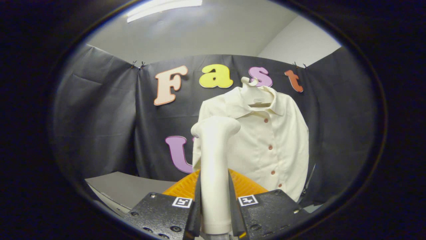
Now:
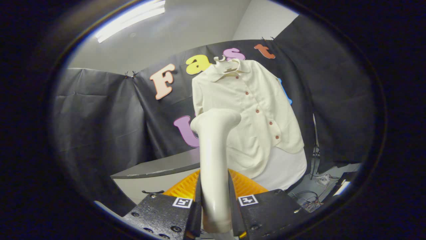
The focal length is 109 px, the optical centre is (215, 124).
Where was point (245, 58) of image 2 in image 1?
[273, 84]
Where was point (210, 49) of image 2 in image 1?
[235, 61]
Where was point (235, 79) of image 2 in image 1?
[262, 123]
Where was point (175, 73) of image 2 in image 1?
[185, 79]
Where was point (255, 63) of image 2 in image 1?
[291, 101]
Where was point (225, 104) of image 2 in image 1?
[237, 156]
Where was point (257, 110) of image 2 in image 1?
[272, 172]
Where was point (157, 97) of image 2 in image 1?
[155, 102]
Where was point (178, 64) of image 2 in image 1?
[193, 69]
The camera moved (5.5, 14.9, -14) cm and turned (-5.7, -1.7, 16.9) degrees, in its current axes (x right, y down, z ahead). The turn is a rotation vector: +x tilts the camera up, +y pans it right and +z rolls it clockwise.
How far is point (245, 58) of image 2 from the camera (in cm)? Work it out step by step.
In image 1: (273, 84)
Lens distortion: too large to triangulate
Depth by eye ≈ 82.5 cm
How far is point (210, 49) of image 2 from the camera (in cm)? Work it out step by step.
In image 1: (235, 61)
Lens distortion: too large to triangulate
Depth by eye ≈ 84.5 cm
